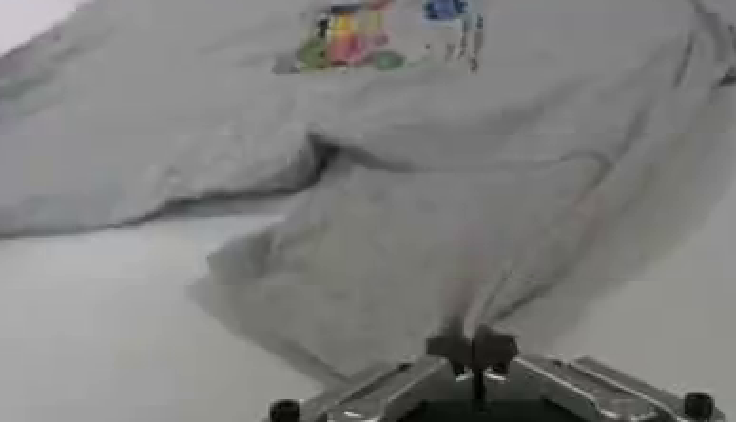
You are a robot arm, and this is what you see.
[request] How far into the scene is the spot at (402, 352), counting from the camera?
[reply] 23.4 cm.
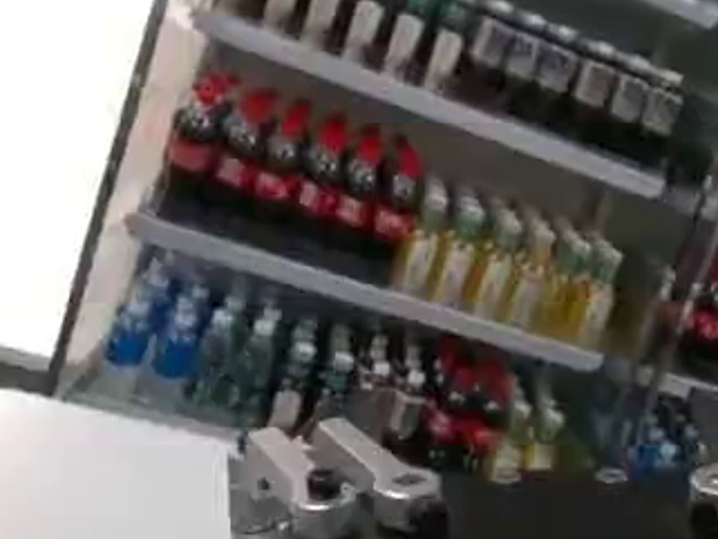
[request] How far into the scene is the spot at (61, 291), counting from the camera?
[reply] 202.1 cm.
